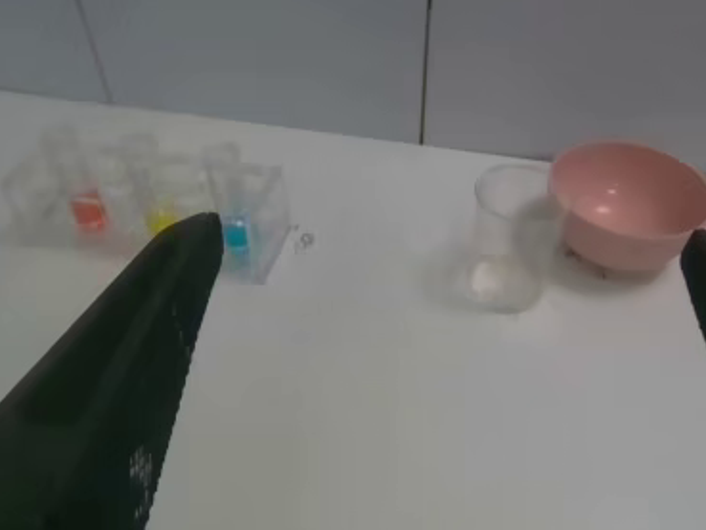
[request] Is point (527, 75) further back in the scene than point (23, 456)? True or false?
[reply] true
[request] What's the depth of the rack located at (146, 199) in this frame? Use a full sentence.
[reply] The z-distance from the camera to the rack located at (146, 199) is 24.2 inches.
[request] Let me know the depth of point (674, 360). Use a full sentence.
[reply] Point (674, 360) has a depth from the camera of 19.2 inches.
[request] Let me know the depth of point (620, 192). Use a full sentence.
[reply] Measured from the camera, point (620, 192) is 23.7 inches away.
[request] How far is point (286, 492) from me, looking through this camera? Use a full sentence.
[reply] The distance from the camera to point (286, 492) is 16.9 inches.
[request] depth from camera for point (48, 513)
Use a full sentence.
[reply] The range from the camera to point (48, 513) is 2.6 inches.
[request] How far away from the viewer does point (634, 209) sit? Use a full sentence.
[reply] Point (634, 209) has a depth from the camera of 23.5 inches.
